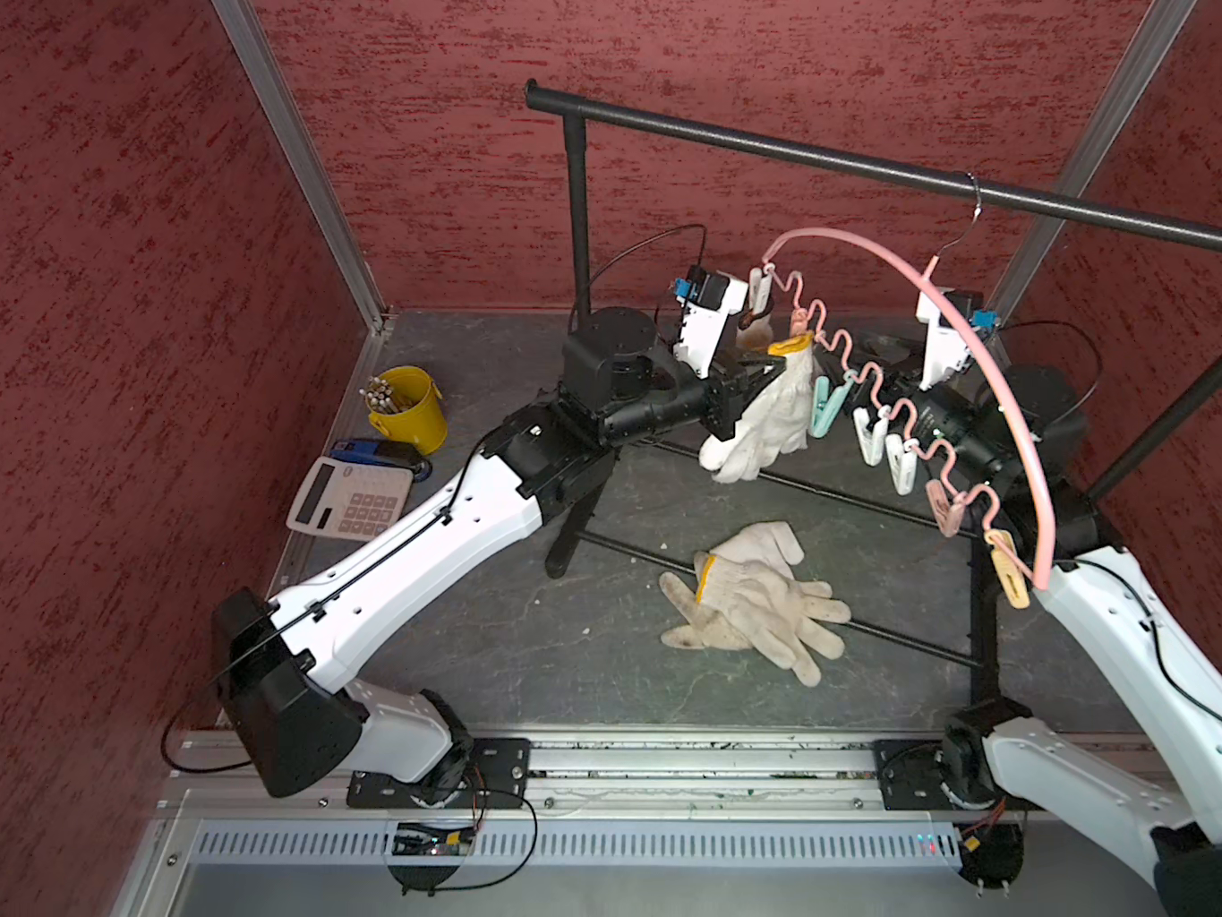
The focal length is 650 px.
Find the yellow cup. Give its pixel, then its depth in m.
(402, 402), 0.944 m
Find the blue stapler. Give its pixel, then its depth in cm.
(388, 453), 97.7 cm
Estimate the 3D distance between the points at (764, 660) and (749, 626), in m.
0.044
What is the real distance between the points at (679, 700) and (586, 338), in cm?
54.4
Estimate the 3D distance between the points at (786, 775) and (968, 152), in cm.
91.0
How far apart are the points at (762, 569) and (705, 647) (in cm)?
12.8
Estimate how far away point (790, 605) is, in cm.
85.8
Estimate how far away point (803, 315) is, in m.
0.666
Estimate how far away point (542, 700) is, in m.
0.810
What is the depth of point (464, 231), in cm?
112.0
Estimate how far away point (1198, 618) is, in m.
0.807
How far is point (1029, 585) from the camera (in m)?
0.520
